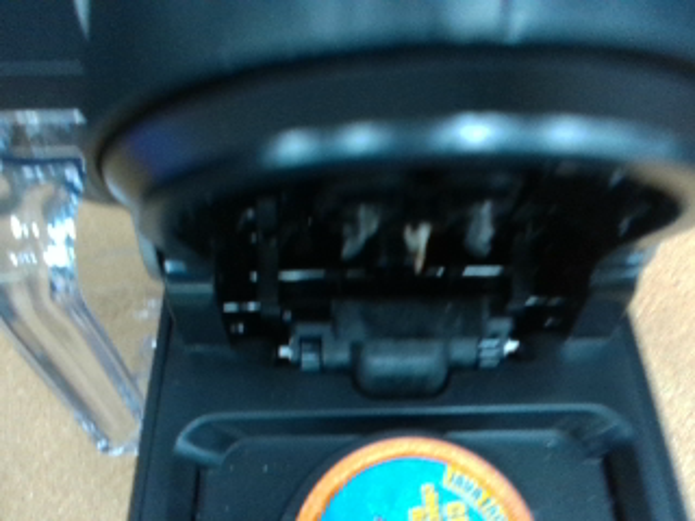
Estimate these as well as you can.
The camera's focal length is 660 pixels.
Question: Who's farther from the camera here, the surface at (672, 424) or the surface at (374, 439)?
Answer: The surface at (672, 424) lies farther out.

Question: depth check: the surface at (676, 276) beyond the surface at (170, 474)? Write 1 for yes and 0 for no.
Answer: 1

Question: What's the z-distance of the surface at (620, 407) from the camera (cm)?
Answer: It's about 15.5cm away.

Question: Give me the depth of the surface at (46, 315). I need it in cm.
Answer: Around 19.1cm.

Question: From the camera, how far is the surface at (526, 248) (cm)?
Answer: Estimated at 17.3cm.

